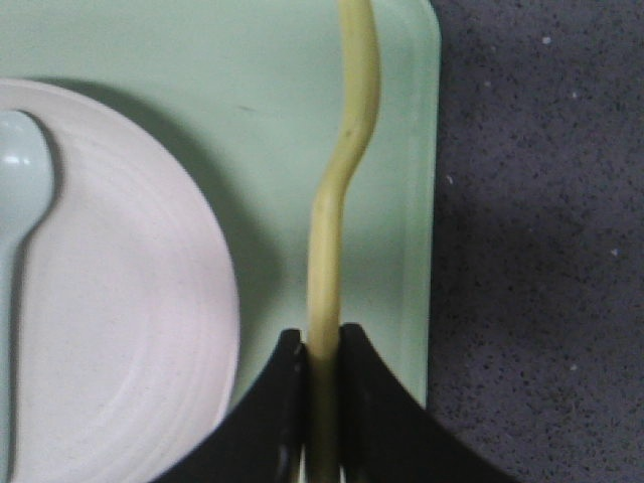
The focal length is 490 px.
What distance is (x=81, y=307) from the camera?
209mm

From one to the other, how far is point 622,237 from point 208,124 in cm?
19.0

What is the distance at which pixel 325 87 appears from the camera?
0.22 meters

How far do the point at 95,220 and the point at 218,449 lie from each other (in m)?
0.17

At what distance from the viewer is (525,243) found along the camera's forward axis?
221 mm

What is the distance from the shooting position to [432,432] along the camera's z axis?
0.237ft

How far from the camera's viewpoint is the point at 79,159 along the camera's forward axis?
20.8 cm

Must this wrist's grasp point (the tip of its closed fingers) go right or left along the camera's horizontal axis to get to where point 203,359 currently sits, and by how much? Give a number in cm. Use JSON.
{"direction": "left", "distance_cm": 4.9}

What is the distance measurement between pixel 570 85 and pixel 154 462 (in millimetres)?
240

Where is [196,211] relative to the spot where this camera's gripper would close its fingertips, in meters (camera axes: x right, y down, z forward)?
(-0.050, -0.039, 0.075)

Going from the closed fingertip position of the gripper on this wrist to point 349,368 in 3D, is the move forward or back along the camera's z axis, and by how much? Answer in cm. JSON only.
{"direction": "back", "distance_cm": 2.4}

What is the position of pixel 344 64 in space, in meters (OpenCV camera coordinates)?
(0.011, -0.073, 0.221)

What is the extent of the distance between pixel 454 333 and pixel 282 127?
11.8 cm

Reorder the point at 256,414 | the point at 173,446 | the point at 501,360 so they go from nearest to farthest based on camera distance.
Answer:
1. the point at 256,414
2. the point at 173,446
3. the point at 501,360

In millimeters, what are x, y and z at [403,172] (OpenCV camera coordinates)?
(37, -25, 218)

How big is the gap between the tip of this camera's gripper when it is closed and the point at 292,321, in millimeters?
99

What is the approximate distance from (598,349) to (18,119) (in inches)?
10.31

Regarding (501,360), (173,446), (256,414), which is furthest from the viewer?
(501,360)

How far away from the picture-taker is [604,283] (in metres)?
0.22

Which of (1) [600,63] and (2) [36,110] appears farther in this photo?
(1) [600,63]

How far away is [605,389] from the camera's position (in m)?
0.22

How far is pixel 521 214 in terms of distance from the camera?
0.22 metres

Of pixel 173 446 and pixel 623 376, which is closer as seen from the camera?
pixel 173 446

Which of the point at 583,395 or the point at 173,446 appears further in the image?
the point at 583,395

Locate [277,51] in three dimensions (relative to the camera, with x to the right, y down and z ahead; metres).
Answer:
(-0.018, -0.079, 0.221)

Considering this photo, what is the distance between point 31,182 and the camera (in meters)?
0.20

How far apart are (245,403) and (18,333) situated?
164mm
